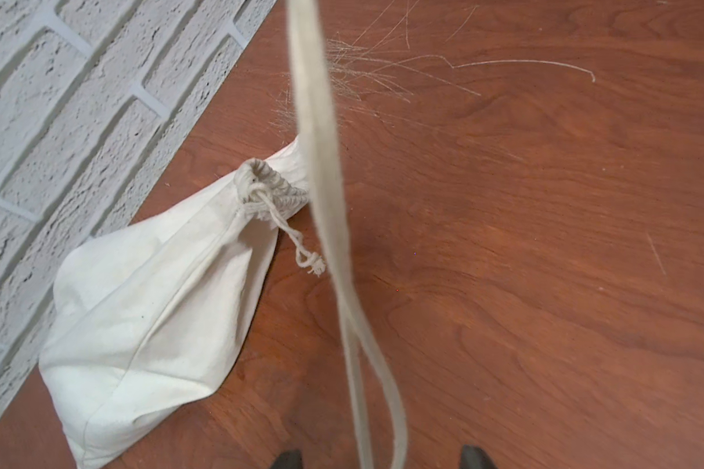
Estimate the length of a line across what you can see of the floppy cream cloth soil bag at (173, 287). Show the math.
Actual size ≈ 14.0 cm
Opposite edges: (131, 225), (229, 370)
Apparent size = sqrt((229 - 131)^2 + (370 - 225)^2) = 175 px
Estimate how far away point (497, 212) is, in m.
0.266
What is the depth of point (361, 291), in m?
0.289
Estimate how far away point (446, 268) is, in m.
0.266
